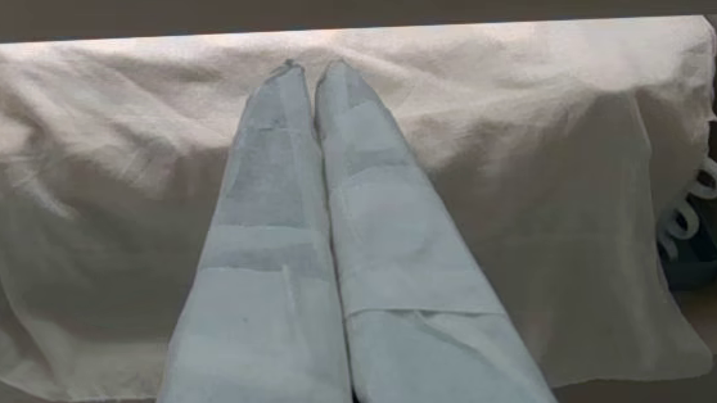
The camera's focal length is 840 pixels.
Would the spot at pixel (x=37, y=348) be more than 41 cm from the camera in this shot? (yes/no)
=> Yes.
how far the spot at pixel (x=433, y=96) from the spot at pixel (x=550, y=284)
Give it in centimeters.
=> Approx. 19.8 cm.
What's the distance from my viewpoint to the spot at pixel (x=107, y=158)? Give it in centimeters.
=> Approx. 71.6 cm.
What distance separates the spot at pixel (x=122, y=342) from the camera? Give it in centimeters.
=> Approx. 76.8 cm.
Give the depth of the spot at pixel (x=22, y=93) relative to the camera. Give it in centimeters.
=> Approx. 71.0 cm.
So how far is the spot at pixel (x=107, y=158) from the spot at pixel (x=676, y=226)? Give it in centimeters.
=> Approx. 53.1 cm.
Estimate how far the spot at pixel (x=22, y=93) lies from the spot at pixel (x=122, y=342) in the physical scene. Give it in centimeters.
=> Approx. 24.9 cm.
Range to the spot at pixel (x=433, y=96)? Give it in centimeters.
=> Approx. 76.0 cm.
